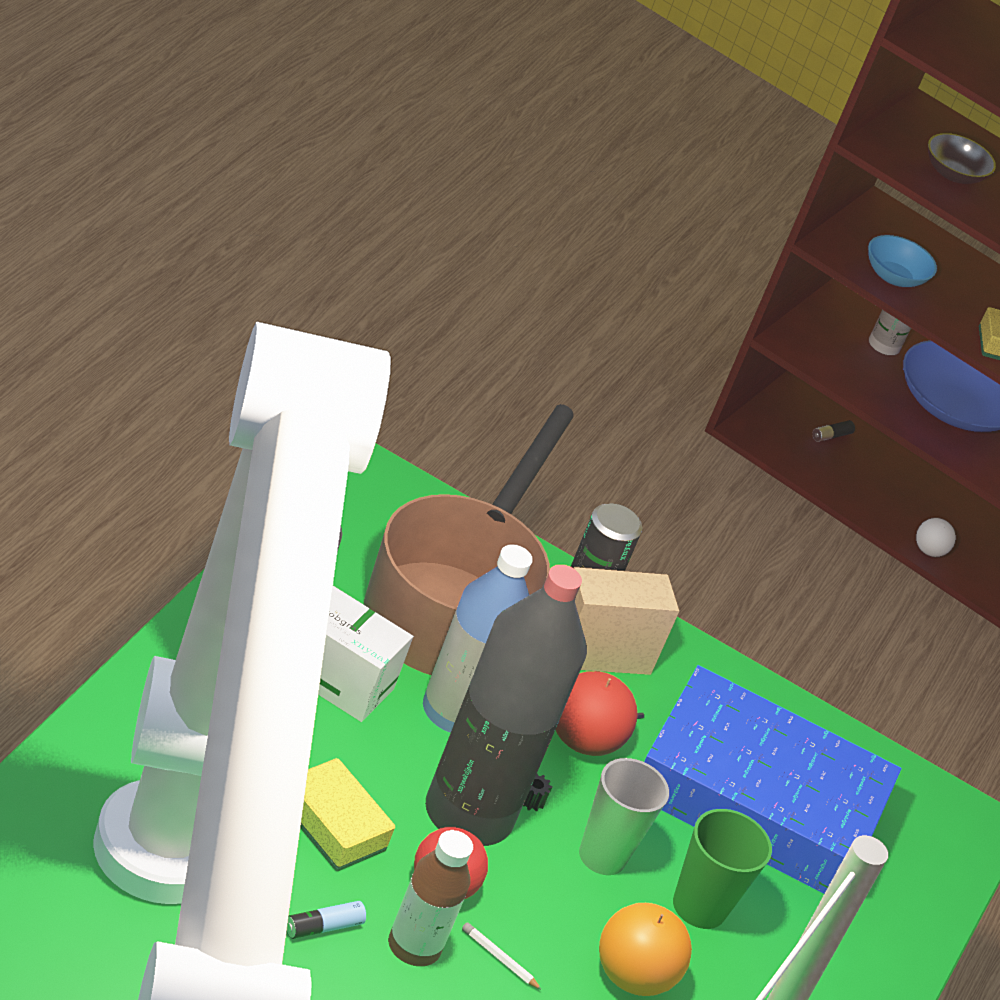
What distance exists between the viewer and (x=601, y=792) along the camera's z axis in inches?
100.68

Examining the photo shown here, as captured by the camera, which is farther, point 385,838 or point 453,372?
point 453,372

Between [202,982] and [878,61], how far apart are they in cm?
231.8

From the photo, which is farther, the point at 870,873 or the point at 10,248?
the point at 10,248

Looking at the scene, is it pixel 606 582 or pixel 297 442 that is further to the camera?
pixel 606 582

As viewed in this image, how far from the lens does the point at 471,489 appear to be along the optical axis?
393.9 centimetres

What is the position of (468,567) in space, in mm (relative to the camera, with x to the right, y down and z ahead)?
(-32, 69, 2865)

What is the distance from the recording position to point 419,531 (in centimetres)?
282.5

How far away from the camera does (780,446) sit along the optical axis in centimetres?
419.8

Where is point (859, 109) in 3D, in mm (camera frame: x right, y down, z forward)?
(496, -538, 3838)

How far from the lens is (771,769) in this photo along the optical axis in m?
2.700

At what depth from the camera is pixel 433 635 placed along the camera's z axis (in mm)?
2712

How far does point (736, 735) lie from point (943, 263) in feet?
4.886

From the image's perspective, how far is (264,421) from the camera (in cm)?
202.9

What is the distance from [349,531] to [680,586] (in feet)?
3.678

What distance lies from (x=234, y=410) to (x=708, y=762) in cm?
78.5

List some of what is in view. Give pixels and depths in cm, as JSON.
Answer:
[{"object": "sponge", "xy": [342, 817], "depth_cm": 252.5}, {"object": "bottle", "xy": [510, 711], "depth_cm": 247.9}]

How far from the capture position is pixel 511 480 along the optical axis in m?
2.844
